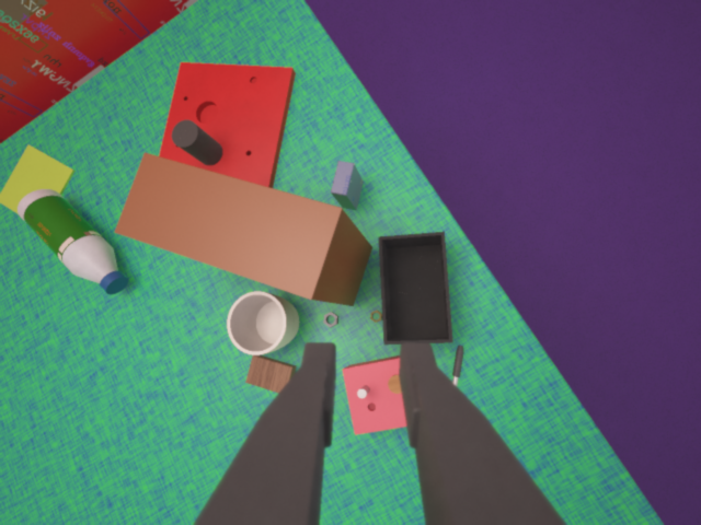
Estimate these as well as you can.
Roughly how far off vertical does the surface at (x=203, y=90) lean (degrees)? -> About 90 deg
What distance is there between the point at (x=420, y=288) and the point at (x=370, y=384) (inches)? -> About 4.9 in
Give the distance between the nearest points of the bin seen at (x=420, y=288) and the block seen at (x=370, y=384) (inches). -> About 0.5 in
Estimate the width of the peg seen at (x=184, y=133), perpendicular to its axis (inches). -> About 1.4 in
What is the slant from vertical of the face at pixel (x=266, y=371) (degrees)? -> About 90 deg
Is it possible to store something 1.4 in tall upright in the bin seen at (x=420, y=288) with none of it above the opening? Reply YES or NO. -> YES
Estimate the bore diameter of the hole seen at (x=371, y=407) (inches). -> About 0.3 in
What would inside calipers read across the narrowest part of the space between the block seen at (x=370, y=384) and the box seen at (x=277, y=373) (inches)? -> About 2.6 in
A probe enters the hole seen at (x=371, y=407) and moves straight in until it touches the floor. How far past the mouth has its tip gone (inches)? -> About 0.3 in
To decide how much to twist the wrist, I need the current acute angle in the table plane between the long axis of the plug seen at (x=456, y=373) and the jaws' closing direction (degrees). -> About 80 deg
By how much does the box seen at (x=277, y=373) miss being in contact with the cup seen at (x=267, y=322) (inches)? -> About 0.5 in
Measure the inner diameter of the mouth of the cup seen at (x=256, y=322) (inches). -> About 2.5 in
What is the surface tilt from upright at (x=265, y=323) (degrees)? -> About 90 deg
